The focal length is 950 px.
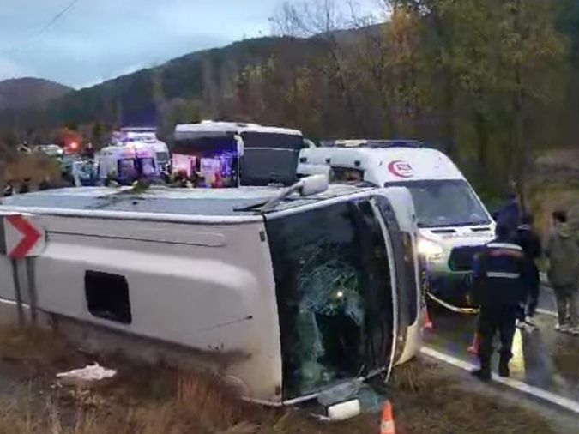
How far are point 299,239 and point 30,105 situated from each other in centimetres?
5713

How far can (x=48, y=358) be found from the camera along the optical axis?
8.95m

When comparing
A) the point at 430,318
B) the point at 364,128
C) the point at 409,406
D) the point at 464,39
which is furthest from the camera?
the point at 364,128

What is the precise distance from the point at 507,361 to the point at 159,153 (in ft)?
88.7

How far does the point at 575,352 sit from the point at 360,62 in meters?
19.3

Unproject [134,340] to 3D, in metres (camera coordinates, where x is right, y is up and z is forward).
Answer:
(-1.37, -1.08, 8.33)

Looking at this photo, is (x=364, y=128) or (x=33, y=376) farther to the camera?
(x=364, y=128)

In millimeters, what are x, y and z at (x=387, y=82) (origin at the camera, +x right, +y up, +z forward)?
(2767, 3799, 26885)

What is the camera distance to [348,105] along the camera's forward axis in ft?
96.3

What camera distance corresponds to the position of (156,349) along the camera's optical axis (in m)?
8.09

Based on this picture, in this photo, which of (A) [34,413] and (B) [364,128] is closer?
(A) [34,413]

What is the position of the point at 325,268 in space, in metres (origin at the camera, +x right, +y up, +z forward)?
(0.28, -0.40, 7.48)

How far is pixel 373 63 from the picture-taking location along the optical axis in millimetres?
27709

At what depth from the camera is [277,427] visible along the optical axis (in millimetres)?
7031

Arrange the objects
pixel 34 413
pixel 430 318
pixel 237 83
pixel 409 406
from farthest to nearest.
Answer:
1. pixel 237 83
2. pixel 430 318
3. pixel 409 406
4. pixel 34 413

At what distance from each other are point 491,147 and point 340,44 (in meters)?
10.2

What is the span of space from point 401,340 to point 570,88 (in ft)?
9.01

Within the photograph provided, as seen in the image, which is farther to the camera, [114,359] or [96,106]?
[96,106]

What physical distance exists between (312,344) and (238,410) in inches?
30.1

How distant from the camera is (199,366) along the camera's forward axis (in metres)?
7.71

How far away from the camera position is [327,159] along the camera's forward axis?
15557 millimetres

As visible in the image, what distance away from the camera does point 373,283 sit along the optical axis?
25.4 ft

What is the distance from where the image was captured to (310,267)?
291 inches
